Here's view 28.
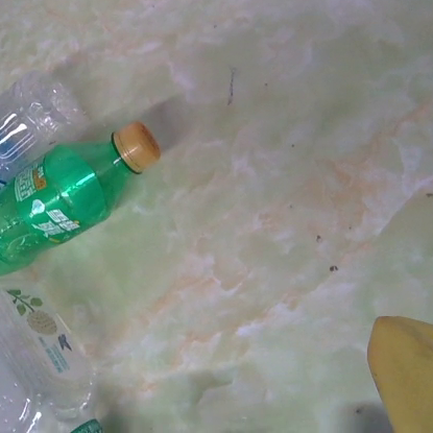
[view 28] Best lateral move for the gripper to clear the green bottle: right.
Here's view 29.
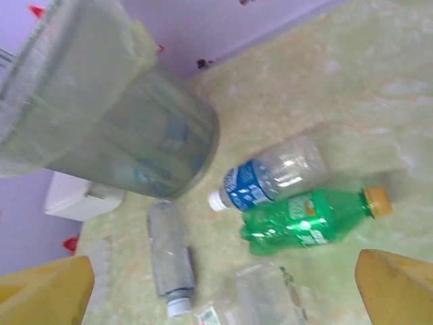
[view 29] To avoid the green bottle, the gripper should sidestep left.
